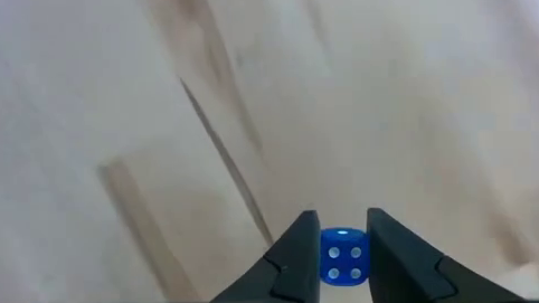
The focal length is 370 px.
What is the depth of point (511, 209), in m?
0.142
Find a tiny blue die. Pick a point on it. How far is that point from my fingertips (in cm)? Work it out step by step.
Where the fingertips would meet: pixel (349, 231), depth ≈ 10.9 cm
Tiny blue die: pixel (343, 256), depth ≈ 10.1 cm
Ahead = object depth − fingertip depth = 10.1 − 10.9 = -0.8 cm
Right of the fingertips ≈ -0.2 cm
Down from the fingertips ≈ 0.6 cm
Distance = √(ahead² + right² + down²) = √((-0.8)² + (-0.2)² + 0.6²) = 1.0 cm
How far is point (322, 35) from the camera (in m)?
0.139
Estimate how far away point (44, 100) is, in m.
0.135
